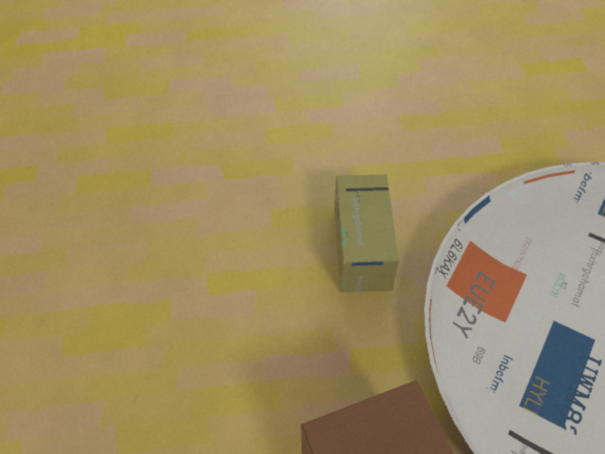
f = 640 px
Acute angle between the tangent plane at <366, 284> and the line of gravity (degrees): 0°
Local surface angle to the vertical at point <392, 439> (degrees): 90°
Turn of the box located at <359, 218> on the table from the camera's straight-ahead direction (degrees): 1°
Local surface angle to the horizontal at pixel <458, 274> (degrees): 25°
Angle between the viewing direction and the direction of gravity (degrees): 35°
